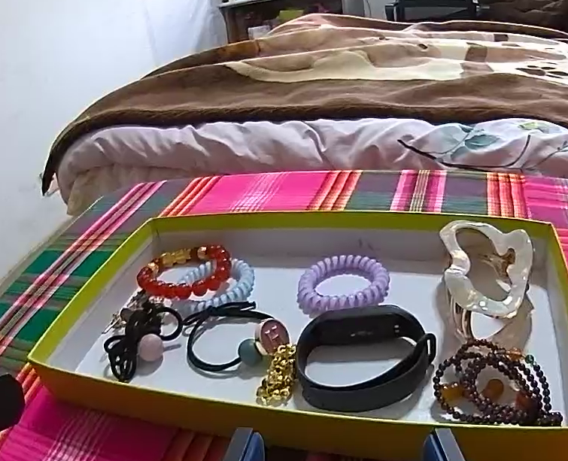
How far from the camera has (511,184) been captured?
0.36 m

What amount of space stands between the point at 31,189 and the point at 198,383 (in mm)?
1503

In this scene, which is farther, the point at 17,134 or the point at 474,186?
the point at 17,134

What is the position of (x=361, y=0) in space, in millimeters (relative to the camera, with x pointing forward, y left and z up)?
(2529, -413, 1411)

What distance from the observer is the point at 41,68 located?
4.748 ft

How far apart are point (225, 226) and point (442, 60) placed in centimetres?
94.8

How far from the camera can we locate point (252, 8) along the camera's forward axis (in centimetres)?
257.2

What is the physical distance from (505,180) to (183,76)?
0.77 meters

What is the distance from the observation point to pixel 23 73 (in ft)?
4.52

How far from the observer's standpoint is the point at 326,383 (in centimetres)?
21.2

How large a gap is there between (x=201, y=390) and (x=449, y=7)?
272.2cm

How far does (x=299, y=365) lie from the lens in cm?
20.7

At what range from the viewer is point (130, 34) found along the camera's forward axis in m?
1.87

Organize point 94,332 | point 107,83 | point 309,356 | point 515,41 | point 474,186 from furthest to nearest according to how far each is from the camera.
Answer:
point 107,83 → point 515,41 → point 474,186 → point 94,332 → point 309,356

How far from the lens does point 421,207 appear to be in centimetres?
35.0

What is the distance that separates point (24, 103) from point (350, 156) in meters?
1.29

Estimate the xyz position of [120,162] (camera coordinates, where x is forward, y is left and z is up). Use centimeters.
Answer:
(81.0, 29.8, 13.3)

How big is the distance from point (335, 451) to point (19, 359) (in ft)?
0.77

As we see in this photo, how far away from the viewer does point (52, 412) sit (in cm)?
23.0

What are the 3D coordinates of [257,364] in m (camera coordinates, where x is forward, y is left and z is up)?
(0.231, 0.014, -0.068)

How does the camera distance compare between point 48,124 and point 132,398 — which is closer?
point 132,398

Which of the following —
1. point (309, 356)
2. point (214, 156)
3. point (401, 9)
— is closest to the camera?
point (309, 356)

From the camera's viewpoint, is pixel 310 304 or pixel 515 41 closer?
pixel 310 304
